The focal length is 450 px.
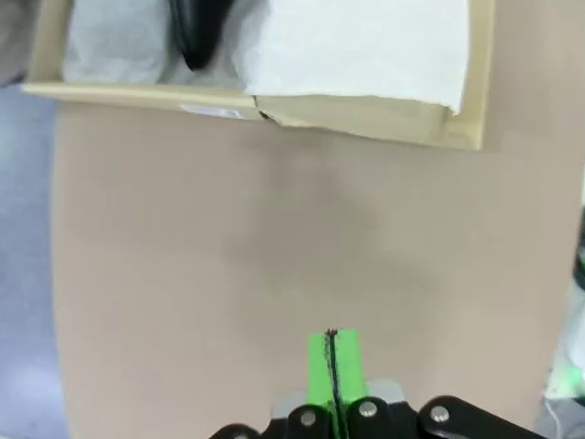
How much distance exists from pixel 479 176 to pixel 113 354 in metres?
0.460

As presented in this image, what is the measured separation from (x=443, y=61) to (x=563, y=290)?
31.8 centimetres

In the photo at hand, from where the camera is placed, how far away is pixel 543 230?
44.8 cm

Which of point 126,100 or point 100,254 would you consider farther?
point 100,254

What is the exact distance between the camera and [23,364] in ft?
4.730

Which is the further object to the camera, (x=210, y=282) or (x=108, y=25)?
(x=210, y=282)

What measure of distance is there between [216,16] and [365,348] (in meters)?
0.366

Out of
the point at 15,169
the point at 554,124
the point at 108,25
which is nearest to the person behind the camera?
the point at 108,25

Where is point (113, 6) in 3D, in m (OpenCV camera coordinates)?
(-0.159, -0.188, 0.348)

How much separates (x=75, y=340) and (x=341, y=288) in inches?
12.79

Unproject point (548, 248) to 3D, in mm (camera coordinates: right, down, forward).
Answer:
(286, 31, 450)

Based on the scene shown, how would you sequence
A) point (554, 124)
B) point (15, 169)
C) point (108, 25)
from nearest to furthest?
point (108, 25), point (554, 124), point (15, 169)

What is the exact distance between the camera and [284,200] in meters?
0.458

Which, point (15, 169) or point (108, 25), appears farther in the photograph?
point (15, 169)

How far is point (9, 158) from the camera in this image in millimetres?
1342

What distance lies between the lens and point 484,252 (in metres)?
0.456

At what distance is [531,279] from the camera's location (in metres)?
0.456

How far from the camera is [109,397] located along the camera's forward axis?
50.0cm

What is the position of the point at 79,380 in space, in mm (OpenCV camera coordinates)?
(-269, 199, 499)

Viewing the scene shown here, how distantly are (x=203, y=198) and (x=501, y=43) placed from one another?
360 mm

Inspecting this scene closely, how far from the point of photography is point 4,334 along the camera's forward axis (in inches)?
56.35

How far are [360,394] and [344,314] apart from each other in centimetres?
36.8

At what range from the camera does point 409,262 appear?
1.513 feet
